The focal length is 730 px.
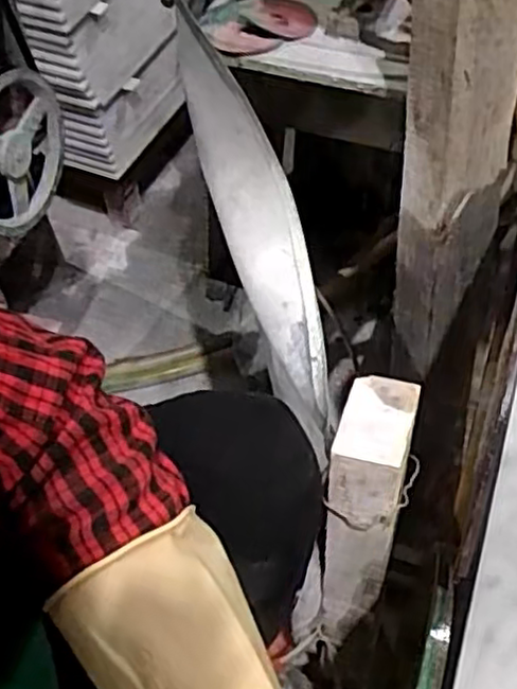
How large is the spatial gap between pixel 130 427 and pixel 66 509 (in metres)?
0.055

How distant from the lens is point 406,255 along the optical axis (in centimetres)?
83.5

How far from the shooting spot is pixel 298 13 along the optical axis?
0.871 m

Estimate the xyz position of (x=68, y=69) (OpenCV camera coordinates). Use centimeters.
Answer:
(-31.2, -44.9, 124.0)

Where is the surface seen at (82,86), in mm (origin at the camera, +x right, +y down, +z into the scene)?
(-295, -430, 1265)

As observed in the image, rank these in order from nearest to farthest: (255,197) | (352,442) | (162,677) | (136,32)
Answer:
(162,677) < (352,442) < (255,197) < (136,32)

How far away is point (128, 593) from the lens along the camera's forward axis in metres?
0.347

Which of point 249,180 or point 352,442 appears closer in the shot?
point 352,442

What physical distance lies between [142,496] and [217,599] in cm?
6.3

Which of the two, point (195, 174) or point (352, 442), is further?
point (195, 174)

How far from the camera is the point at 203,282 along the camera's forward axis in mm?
1497

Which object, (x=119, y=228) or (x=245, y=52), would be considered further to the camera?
(x=119, y=228)

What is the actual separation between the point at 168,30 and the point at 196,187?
35.5 cm

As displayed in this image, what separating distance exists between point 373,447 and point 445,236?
35.3 cm

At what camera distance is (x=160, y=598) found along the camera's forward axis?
1.136 feet

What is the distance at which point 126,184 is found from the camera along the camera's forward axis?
1.573 m

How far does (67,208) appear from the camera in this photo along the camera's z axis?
1.554 m

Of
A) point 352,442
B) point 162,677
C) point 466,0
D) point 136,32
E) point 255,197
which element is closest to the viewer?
point 162,677

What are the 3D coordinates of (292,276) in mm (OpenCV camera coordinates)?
(32, -63, 688)

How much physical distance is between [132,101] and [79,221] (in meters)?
0.288

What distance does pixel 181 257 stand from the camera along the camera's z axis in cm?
154.6

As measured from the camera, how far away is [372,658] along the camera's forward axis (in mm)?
708

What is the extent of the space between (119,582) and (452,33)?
1.819ft
